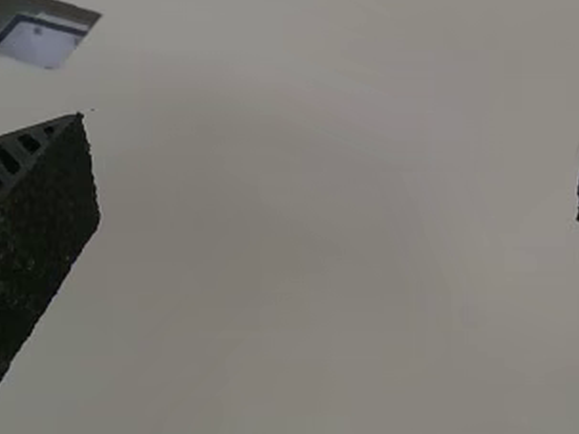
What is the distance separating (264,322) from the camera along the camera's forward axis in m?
0.35

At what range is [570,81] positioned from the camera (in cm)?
43.7

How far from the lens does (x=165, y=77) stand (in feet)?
1.41

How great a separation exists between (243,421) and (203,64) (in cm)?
20.5

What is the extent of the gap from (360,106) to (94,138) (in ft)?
0.47

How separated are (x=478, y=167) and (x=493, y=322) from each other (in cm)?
9.0

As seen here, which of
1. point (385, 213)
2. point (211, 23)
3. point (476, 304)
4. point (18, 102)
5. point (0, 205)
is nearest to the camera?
point (0, 205)

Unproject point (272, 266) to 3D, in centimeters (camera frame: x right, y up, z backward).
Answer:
(-0.7, -2.3, -36.9)

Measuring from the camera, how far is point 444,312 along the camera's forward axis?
0.36 meters

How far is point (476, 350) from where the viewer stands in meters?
0.35

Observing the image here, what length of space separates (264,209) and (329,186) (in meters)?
0.04

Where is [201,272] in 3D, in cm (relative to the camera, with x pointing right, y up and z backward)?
(-4.0, -2.5, -36.6)

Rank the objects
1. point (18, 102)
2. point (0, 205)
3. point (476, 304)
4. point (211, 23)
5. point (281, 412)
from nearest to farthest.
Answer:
point (0, 205), point (281, 412), point (476, 304), point (18, 102), point (211, 23)

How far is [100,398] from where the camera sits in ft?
1.10

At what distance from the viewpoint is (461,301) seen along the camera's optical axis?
36.1 centimetres

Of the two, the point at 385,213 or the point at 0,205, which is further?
the point at 385,213

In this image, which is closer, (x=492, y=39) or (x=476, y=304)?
(x=476, y=304)

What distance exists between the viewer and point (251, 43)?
1.460ft

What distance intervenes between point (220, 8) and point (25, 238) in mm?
373

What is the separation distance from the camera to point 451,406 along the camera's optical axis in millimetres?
335

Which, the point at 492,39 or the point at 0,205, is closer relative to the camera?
the point at 0,205

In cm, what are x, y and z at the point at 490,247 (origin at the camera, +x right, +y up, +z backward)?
(10.2, -1.6, -37.7)

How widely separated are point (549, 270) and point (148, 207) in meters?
0.20
